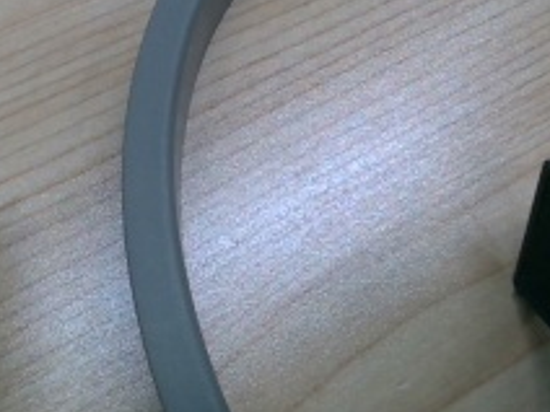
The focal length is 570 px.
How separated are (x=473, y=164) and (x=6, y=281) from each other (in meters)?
0.087

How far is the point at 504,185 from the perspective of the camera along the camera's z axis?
0.362 ft

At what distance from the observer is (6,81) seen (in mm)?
105

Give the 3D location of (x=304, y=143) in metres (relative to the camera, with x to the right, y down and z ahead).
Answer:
(0.005, -0.012, 0.108)

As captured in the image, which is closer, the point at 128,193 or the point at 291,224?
the point at 128,193

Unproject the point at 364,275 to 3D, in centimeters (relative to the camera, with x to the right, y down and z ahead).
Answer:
(1.5, 1.2, 10.0)

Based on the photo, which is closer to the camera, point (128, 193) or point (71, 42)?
point (128, 193)

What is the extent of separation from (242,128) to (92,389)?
0.054 m

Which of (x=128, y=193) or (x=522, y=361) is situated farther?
(x=522, y=361)

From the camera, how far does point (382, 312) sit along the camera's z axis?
9.8 centimetres

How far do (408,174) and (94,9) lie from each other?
72mm

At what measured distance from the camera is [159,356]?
0.070m

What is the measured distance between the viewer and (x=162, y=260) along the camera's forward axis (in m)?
0.074

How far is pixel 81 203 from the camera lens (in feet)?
0.322

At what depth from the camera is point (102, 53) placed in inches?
4.33

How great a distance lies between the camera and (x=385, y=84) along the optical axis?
0.115 m

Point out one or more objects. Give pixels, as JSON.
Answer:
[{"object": "grey ring", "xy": [162, 208]}]

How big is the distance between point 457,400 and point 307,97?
60 mm
